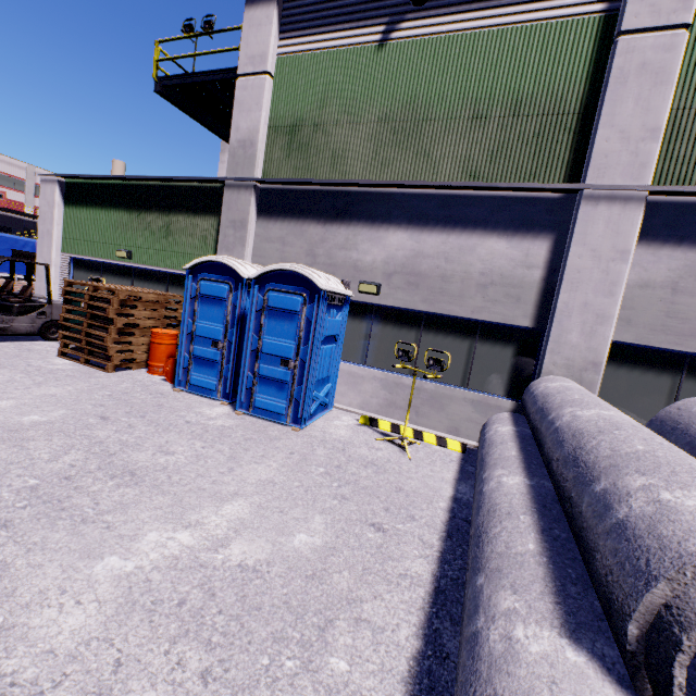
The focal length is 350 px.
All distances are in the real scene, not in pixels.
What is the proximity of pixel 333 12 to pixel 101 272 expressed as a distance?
9960mm

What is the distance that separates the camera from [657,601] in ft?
4.88

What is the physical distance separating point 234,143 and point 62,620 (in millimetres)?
9610

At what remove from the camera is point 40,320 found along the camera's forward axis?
9852 mm

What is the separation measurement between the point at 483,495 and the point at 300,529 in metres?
1.96

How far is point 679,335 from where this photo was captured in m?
5.89

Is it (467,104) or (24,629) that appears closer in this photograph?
(24,629)

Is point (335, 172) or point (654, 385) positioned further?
point (335, 172)

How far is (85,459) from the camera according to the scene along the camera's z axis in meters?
4.36

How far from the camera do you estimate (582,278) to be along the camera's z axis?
6188 mm

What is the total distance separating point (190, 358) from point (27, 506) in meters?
4.25

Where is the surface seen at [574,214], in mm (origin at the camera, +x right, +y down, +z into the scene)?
(4052, -2381, 6219)

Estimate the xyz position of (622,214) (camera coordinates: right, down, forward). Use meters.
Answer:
(4.68, -2.27, 5.93)

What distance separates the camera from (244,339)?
24.2 ft

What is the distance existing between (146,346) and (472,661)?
9.19 meters

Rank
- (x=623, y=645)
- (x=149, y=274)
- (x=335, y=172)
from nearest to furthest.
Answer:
(x=623, y=645) → (x=335, y=172) → (x=149, y=274)

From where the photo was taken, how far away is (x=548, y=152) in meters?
6.46

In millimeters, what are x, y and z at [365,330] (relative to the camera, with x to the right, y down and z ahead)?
(419, -419, 8117)

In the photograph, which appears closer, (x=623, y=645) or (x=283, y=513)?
(x=623, y=645)

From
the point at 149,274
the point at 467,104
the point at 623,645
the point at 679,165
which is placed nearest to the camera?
the point at 623,645

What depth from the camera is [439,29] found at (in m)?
7.06

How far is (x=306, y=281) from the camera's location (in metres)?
6.25

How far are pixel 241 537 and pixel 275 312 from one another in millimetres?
3938
